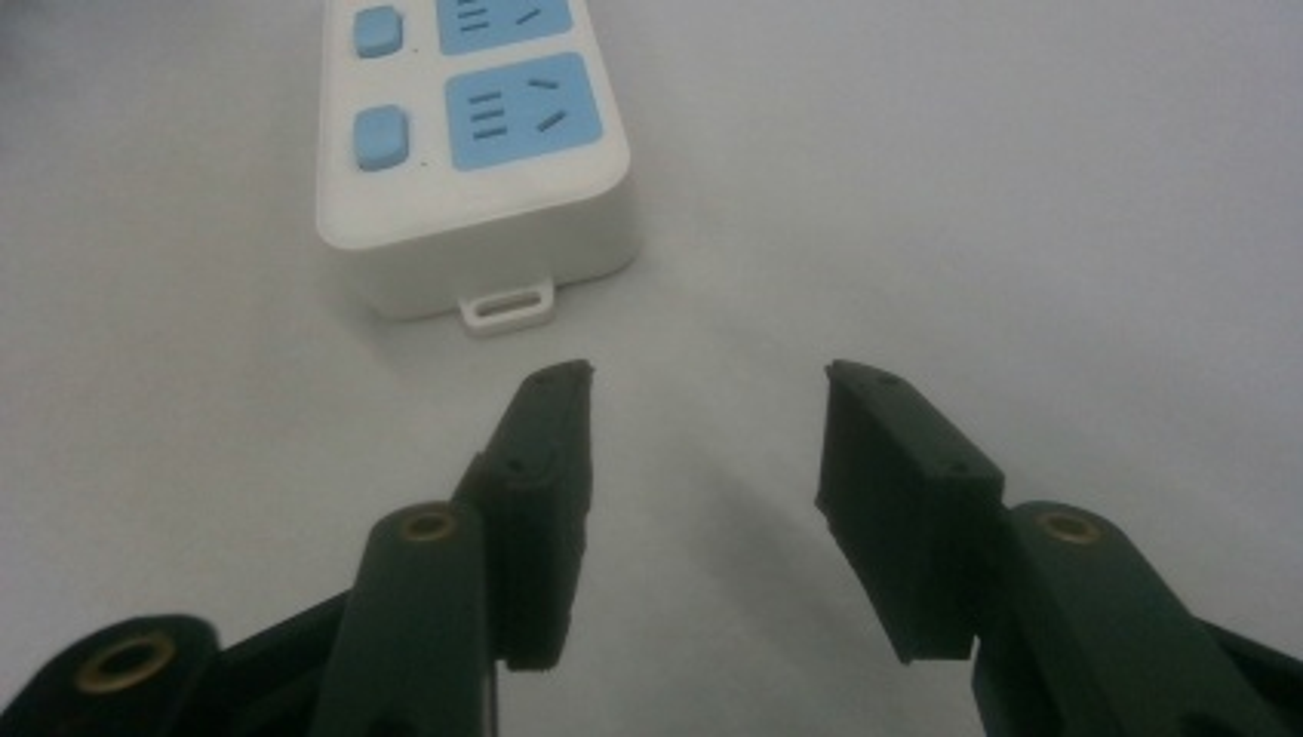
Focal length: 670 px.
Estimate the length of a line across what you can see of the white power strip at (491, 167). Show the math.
True size: about 7.2 cm
Edges: (318, 167), (628, 167)
Size in pixels = 628 - 318 = 310 px
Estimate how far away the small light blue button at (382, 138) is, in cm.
15.2
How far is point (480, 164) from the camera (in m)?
0.148
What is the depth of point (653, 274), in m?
0.166
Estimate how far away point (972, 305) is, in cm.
15.5
